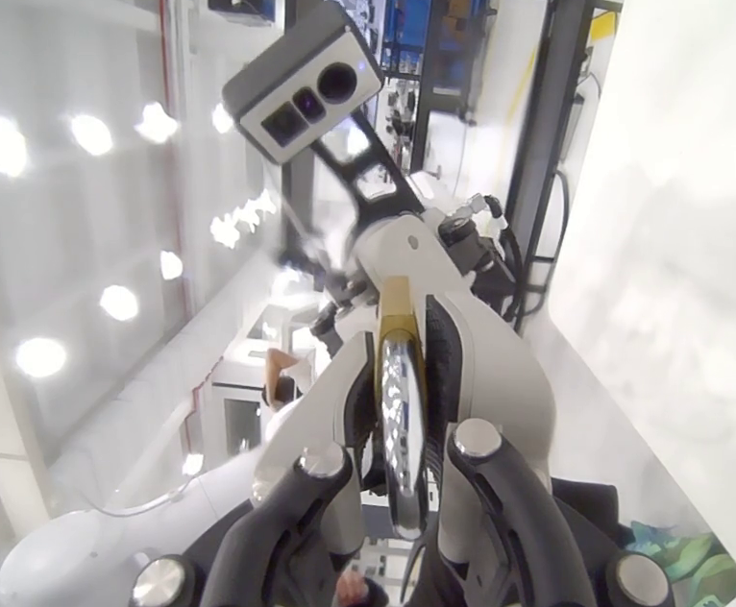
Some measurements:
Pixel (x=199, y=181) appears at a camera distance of 17 feet.
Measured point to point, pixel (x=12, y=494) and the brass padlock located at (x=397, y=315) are 16 feet apart.
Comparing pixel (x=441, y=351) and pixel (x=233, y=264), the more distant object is pixel (x=233, y=264).
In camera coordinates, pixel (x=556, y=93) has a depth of 4 feet.
